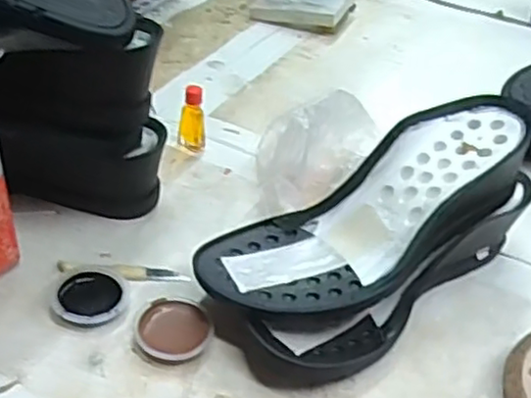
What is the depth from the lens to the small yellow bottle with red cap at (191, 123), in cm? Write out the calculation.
Edge pixels: (195, 84), (191, 152)
Actual size parallel to the image plane ≈ 5.4 cm
Size in the image = √((195 − 191)² + (152 − 84)²) = 68 px
Focal length ≈ 680 px
Depth = focal length × actual size / size in the image = 680 × 5.4 / 68 = 54.0 cm
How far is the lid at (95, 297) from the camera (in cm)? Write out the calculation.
Edge pixels: (51, 298), (129, 298)
Actual size parallel to the image plane ≈ 4.7 cm
Size in the image = 129 − 51 = 78 px
Depth = focal length × actual size / size in the image = 680 × 4.7 / 78 = 41.0 cm
